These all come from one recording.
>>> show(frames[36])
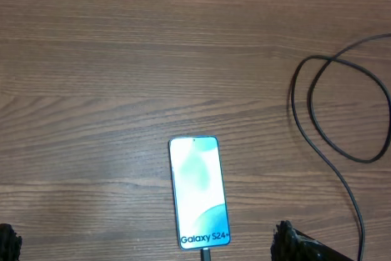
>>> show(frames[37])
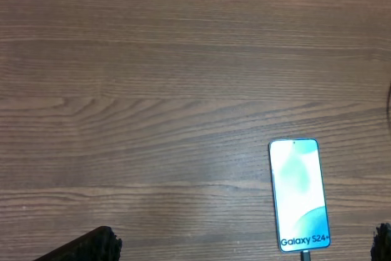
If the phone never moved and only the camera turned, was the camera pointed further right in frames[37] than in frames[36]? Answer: no
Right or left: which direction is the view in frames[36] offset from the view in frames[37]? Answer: right
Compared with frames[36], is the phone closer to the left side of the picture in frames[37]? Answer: no
